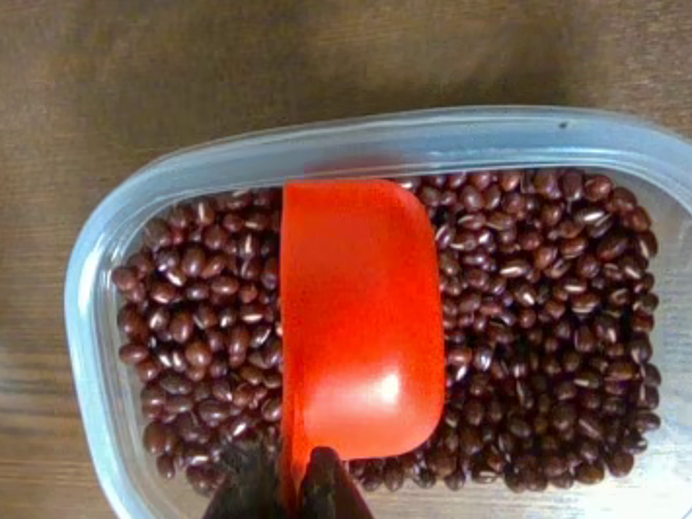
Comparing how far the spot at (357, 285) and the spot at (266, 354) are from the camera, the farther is the spot at (266, 354).
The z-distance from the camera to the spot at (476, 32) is 19.4 cm.
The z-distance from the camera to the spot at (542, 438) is 18.5 cm.
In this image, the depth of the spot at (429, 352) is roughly 11.3 cm.
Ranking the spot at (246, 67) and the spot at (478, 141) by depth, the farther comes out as the spot at (246, 67).
